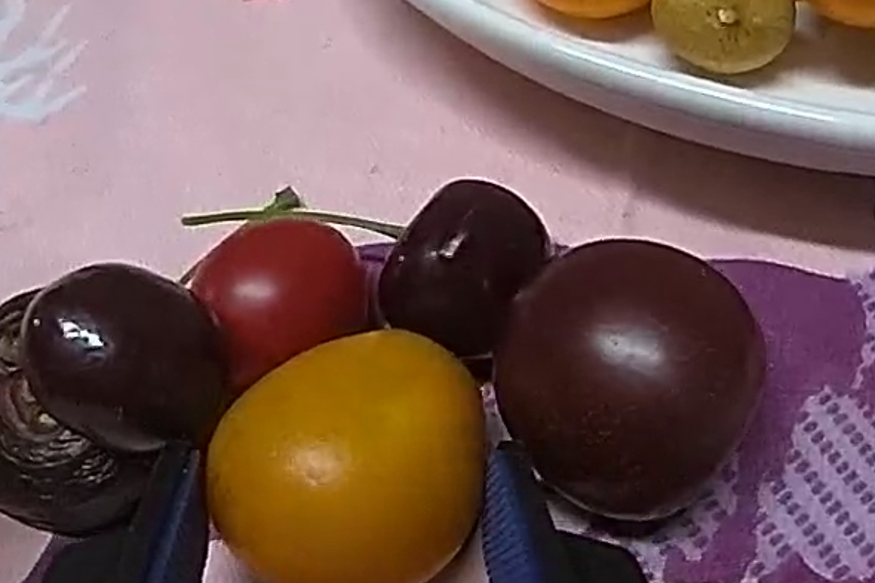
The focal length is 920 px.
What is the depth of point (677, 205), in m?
0.158
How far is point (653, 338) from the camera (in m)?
0.109
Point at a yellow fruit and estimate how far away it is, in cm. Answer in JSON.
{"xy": [344, 469], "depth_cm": 11.2}
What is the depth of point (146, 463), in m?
0.130
